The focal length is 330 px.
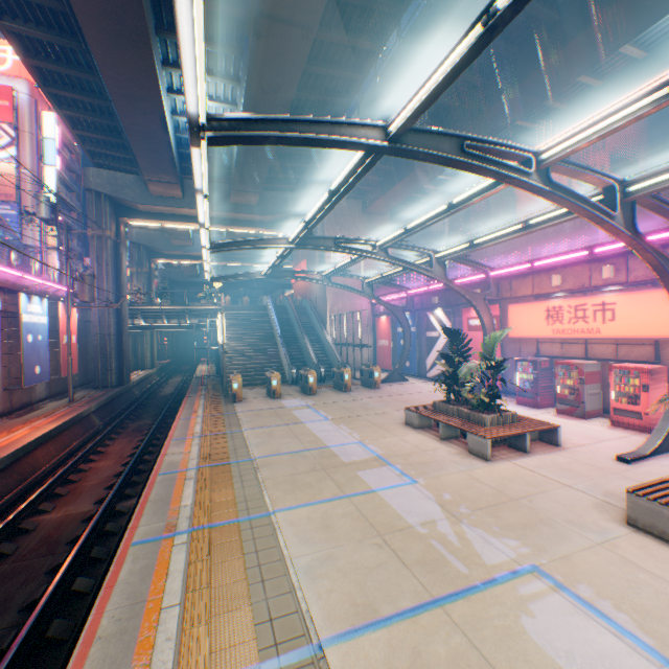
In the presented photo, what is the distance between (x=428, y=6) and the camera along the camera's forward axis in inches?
577

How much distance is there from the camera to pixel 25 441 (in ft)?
37.9

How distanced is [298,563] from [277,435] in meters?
6.47

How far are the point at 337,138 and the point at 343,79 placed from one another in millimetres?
14116

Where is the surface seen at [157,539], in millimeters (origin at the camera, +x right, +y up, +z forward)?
(-3019, -3500, 5699)

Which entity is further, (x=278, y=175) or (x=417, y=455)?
(x=278, y=175)

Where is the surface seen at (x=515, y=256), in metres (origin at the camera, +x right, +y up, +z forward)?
(8.55, 3.67, 15.77)

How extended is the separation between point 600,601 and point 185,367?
2148 inches

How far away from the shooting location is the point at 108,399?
20.2m

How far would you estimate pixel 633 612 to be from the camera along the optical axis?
3.94 m

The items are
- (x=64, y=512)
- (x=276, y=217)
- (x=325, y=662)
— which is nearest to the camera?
(x=325, y=662)

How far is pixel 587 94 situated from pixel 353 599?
77.7ft

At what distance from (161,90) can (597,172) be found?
16272 mm

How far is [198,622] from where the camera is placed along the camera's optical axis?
13.1 feet

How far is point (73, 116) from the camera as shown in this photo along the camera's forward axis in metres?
17.8

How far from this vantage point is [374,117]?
19.7m

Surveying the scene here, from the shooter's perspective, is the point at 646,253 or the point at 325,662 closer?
the point at 325,662

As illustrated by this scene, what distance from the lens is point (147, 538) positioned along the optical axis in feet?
18.8

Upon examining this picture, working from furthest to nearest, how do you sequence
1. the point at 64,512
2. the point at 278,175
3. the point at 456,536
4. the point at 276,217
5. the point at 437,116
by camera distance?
1. the point at 276,217
2. the point at 278,175
3. the point at 437,116
4. the point at 64,512
5. the point at 456,536

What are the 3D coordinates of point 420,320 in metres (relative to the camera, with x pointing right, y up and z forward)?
(5.95, 0.97, 23.06)

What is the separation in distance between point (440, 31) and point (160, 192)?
785 inches

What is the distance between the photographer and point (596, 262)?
40.8 ft

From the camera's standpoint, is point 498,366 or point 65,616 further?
point 498,366
